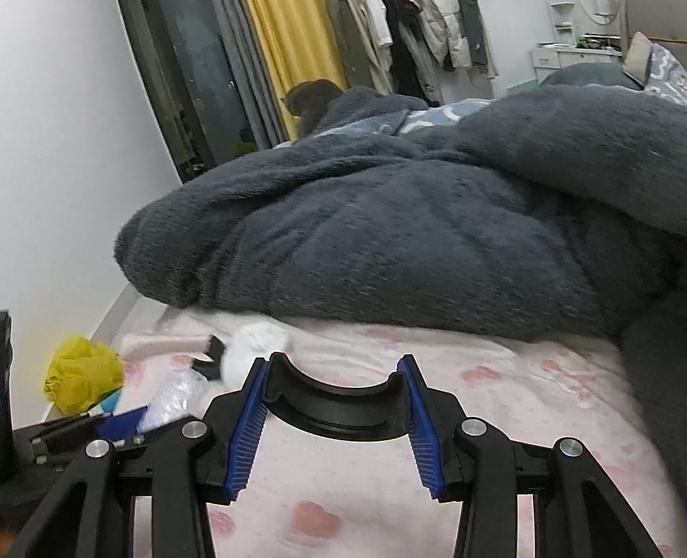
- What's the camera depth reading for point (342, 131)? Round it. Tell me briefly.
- It's about 0.59 m away.
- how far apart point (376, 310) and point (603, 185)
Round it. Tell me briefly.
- Approximately 0.20 m.
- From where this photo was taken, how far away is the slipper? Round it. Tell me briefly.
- I'd need a view that shows the slipper, and this one doesn't.
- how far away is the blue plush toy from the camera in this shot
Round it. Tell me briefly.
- I don't see the blue plush toy anywhere in the frame.
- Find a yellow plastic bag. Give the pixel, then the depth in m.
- (80, 372), 0.84 m
